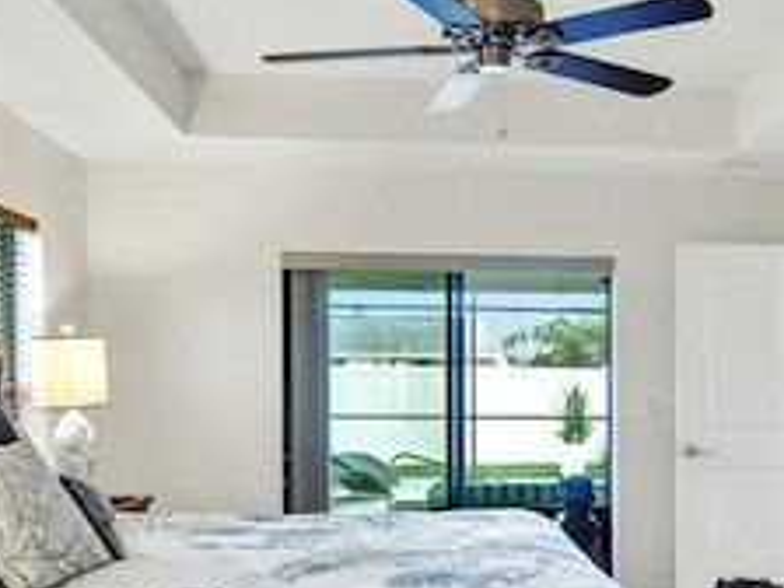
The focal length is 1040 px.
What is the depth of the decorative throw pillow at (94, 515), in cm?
293.8
